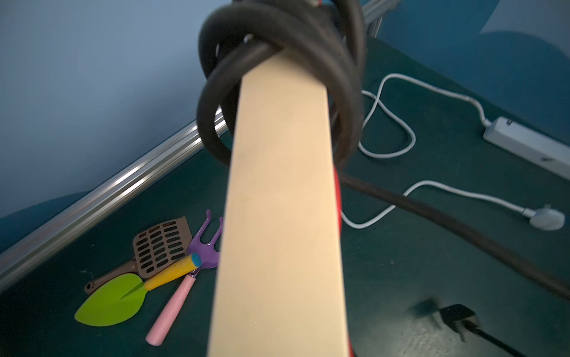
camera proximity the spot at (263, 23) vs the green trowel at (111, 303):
spot at (263, 23)
